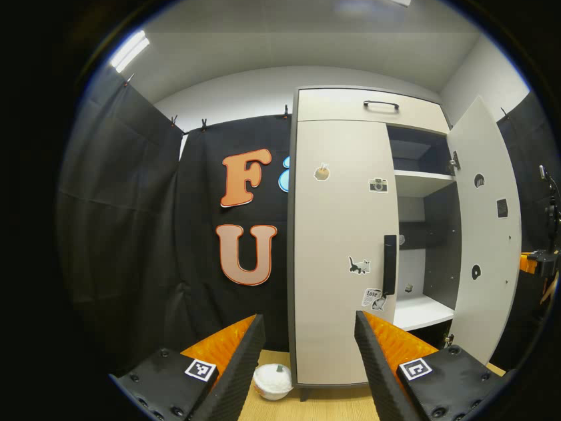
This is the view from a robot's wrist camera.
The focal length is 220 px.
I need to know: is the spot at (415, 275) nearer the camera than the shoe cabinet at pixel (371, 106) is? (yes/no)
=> no
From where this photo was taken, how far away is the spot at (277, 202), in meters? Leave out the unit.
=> 1.030
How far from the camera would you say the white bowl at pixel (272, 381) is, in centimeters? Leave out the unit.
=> 42.3
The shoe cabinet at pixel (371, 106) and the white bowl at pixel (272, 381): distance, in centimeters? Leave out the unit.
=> 96.1
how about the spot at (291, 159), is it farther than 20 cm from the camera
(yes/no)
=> yes
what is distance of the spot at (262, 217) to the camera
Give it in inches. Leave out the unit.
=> 41.1
